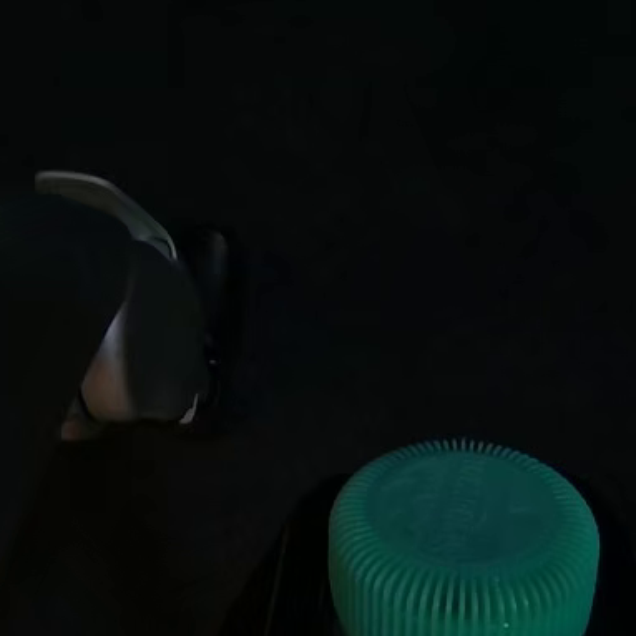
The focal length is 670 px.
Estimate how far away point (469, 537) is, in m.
0.067
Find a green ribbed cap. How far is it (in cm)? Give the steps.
Pixel: (464, 545)
Opposite edges: (329, 557), (593, 590)
Apparent span = sqrt((593 - 329)**2 + (590 - 557)**2) = 266 px
Real span ~ 2.7 cm
Distance = focal length * real span / apparent span = 670 * 2.7 / 266 = 6.8 cm
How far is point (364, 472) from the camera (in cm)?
7.7
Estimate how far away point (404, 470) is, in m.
0.077
